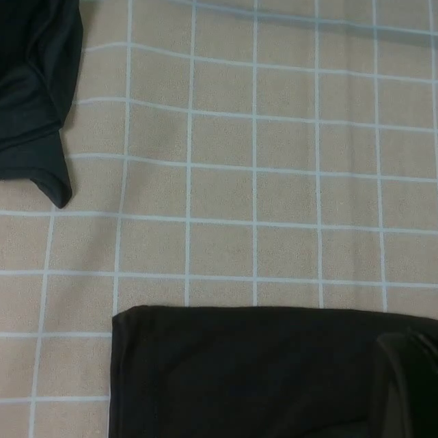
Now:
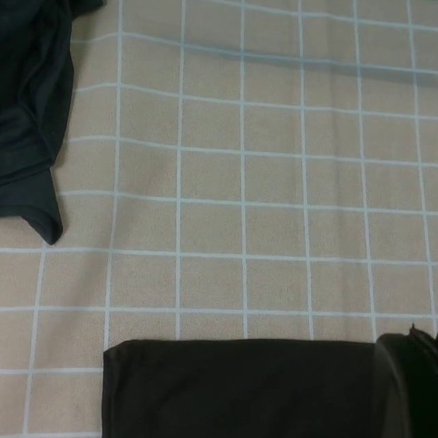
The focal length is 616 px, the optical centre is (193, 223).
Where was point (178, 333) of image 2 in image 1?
[186, 299]
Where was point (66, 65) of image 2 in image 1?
[75, 23]
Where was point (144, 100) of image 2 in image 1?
[155, 61]
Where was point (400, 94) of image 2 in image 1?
[417, 58]
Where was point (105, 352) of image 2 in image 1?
[114, 318]
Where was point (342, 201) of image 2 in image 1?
[355, 167]
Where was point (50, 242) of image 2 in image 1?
[59, 205]
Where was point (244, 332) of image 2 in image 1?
[254, 299]
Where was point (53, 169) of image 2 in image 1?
[62, 131]
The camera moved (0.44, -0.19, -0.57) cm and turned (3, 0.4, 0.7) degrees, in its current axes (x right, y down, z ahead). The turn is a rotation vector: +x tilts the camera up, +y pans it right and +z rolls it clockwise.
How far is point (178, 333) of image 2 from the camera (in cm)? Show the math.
Same point in image 1: (186, 299)
Lens distortion: small
Without the rotation = (186, 299) rotated by (-3, -0.4, -0.7) degrees = (183, 332)
Disparity in x = 183 - 178 = 5 px, too small to triangulate
Depth ≈ 41.8 cm
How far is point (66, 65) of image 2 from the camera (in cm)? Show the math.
Same point in image 1: (75, 23)
Lens distortion: small
Without the rotation = (75, 23) rotated by (-3, -0.4, -0.7) degrees = (70, 59)
Disparity in y = 59 - 65 = -6 px, too small to triangulate
Depth ≈ 43.7 cm
